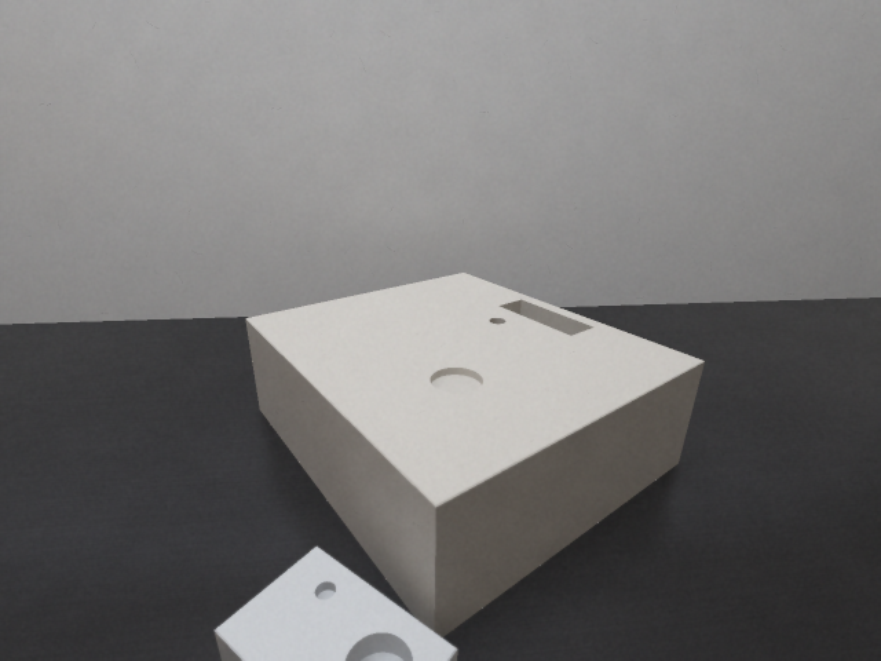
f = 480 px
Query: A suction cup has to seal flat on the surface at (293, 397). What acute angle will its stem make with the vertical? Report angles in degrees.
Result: 90
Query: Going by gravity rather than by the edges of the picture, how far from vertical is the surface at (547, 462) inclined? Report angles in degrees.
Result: 0
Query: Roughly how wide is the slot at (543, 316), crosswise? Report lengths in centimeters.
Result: 2
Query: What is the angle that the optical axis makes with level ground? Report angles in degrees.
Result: 23
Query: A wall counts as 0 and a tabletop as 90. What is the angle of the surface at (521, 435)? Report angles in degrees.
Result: 90
